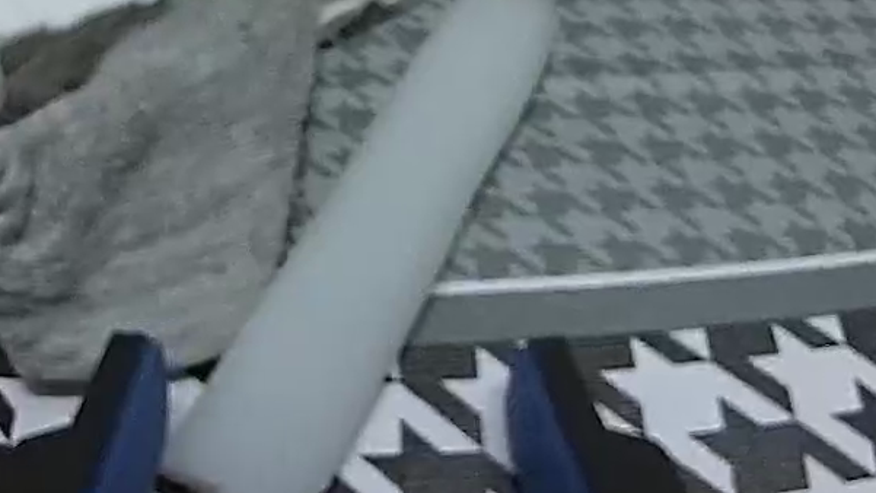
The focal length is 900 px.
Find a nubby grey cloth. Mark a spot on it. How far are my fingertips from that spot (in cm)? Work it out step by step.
Where the fingertips would meet: pixel (343, 374), depth ≈ 12.9 cm
Nubby grey cloth: pixel (134, 204), depth ≈ 13.4 cm
Forward = object depth − fingertip depth = 13.4 − 12.9 = 0.5 cm
Right of the fingertips ≈ -3.2 cm
Down from the fingertips ≈ -2.5 cm
Distance = √(forward² + right² + down²) = √(0.5² + (-3.2)² + (-2.5)²) = 4.1 cm
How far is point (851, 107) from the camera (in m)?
0.15
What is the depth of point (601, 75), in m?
0.17
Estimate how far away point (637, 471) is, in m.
0.09
